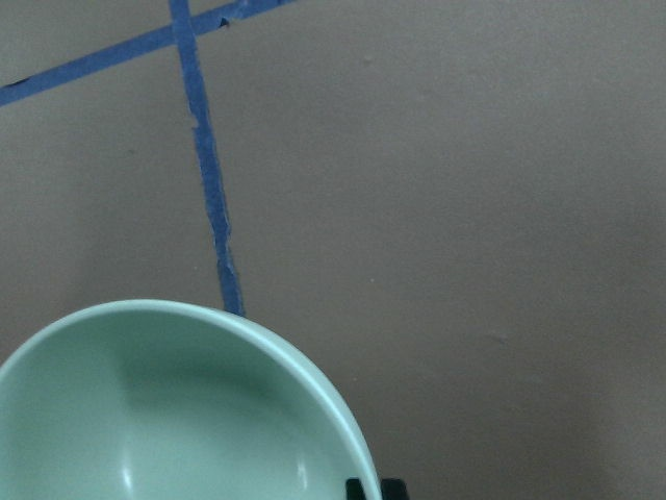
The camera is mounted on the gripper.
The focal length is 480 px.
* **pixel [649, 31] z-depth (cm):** 18.1
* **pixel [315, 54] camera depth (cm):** 21.0
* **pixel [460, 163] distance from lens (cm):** 19.5
